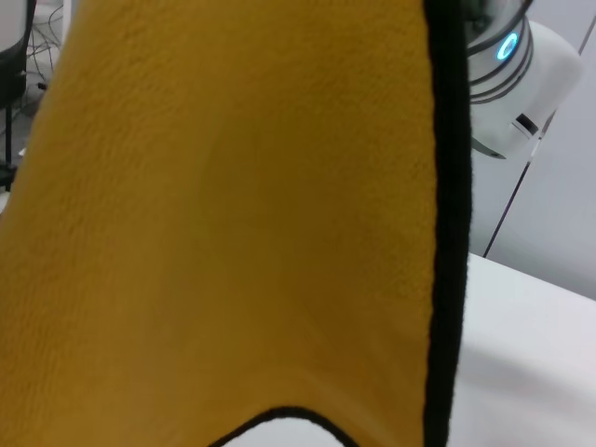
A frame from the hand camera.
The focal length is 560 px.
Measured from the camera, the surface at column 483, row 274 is 0.743 metres away.
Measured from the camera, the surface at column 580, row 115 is 0.676 metres away.
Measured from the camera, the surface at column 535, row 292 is 0.740 metres away.
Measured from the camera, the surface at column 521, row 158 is 0.724 metres away.
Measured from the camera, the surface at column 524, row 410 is 0.526 metres away.
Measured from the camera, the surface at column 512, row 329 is 0.644 metres away.
